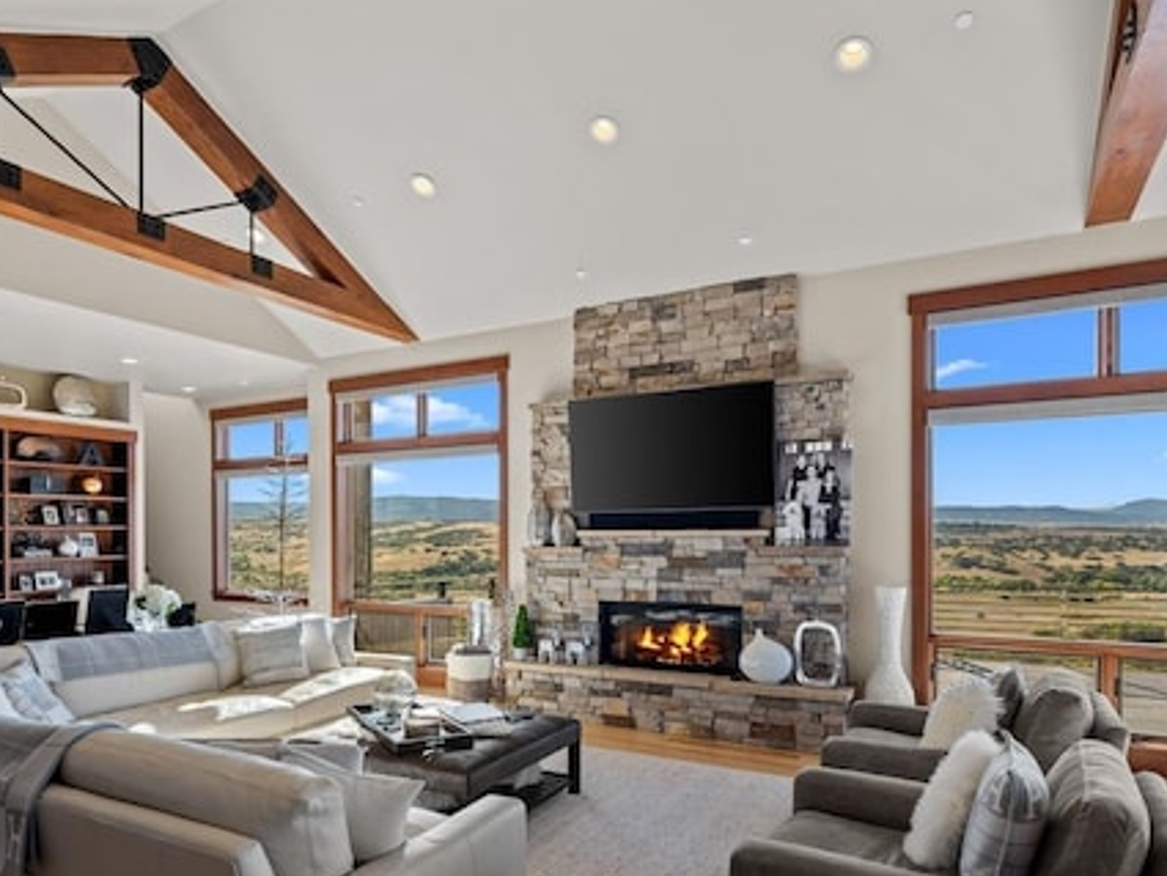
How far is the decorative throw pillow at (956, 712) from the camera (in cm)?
328.5
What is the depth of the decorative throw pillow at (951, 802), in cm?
228.3
